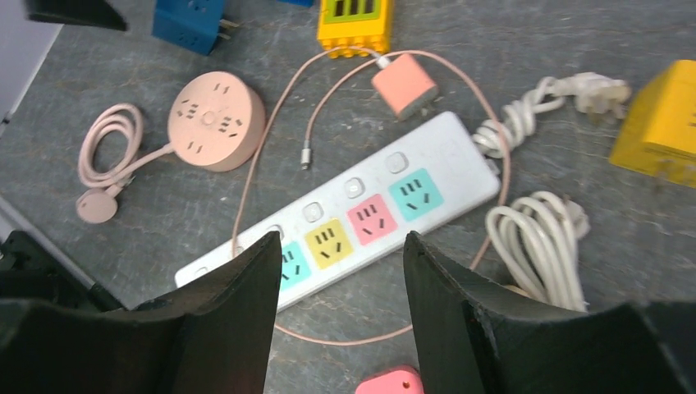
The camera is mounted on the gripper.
Q: What about the blue cube socket @ [187, 18], within 0.2 metres of the jaw tips?
A: No
